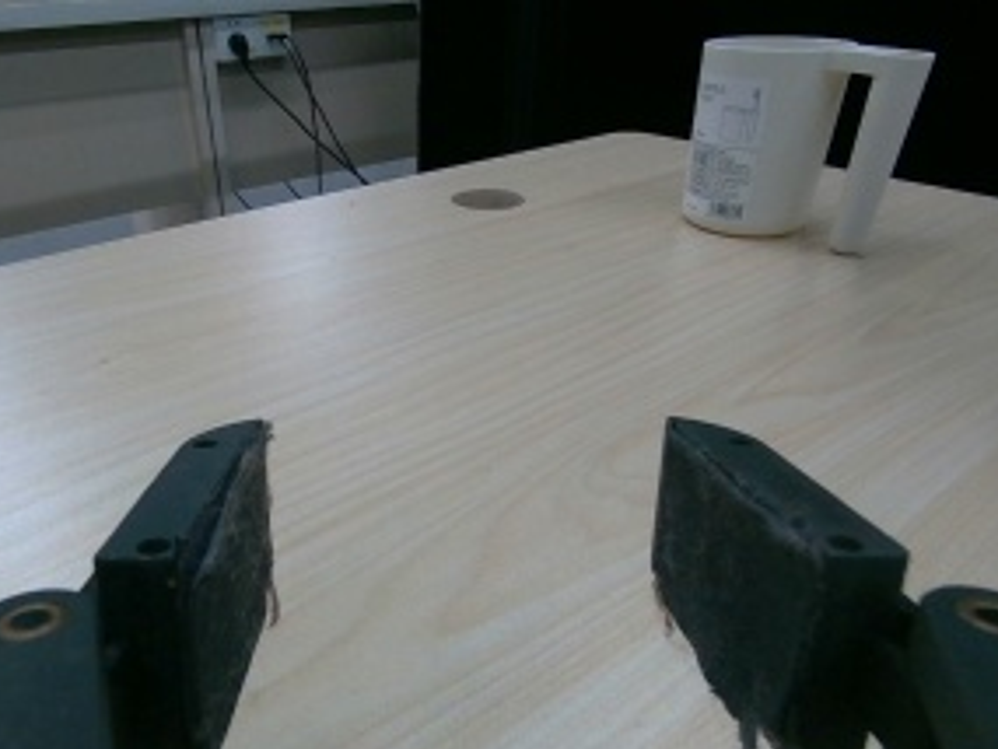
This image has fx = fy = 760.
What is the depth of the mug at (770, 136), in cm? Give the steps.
True size ≈ 9.9 cm
Edges: (695, 126), (899, 155)
Size in pixels = √((899 - 695)² + (155 - 126)²) = 206 px
Depth = focal length · true size / size in pixels = 760 · 9.9 / 206 = 36.5 cm
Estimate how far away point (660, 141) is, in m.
0.630
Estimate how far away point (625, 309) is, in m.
0.344
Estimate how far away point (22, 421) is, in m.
0.267
